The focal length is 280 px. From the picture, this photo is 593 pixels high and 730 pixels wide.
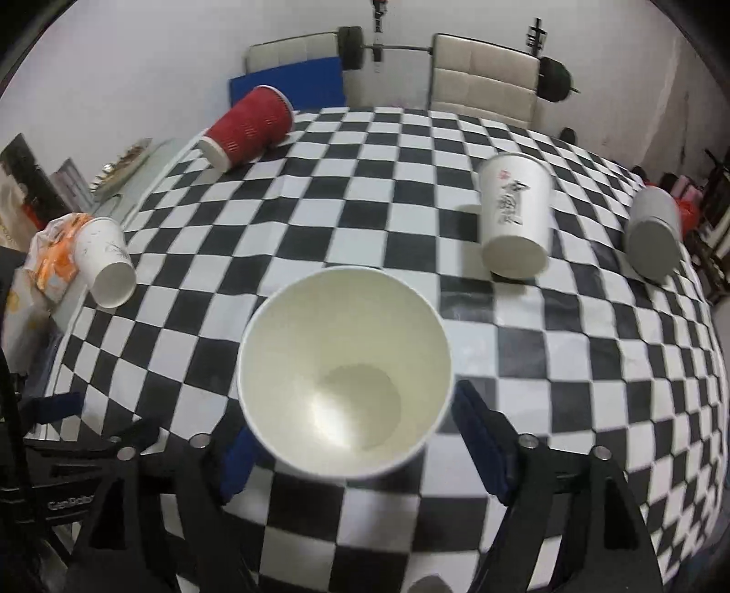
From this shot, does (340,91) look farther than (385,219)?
Yes

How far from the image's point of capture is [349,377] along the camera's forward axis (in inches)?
5.31

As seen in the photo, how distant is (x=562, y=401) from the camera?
0.156 m

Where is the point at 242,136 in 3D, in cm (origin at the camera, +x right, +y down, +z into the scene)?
(-14.8, -21.3, 27.7)

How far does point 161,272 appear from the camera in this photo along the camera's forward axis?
23.0 centimetres

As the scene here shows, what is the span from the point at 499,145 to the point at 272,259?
34.4cm

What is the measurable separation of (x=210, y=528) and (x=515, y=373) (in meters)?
0.189

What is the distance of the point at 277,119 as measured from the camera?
0.292 metres

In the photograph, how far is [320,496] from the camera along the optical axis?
140mm

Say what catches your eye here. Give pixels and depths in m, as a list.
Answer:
- printed white cup [516, 218]: 0.167 m
- red cup [249, 129]: 0.279 m
- white paper cup [345, 370]: 0.135 m
- checkered counter [570, 365]: 0.168 m

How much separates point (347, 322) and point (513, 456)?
8.5 cm

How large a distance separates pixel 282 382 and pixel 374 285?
0.055 m

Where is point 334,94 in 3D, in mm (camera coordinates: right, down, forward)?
(-109, -826, 847)

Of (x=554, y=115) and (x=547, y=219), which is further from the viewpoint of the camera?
(x=554, y=115)

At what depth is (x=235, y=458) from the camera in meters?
0.076

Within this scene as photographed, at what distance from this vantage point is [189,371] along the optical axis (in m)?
0.181

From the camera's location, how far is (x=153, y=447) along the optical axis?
5.88 inches

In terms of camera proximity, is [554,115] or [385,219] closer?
[385,219]
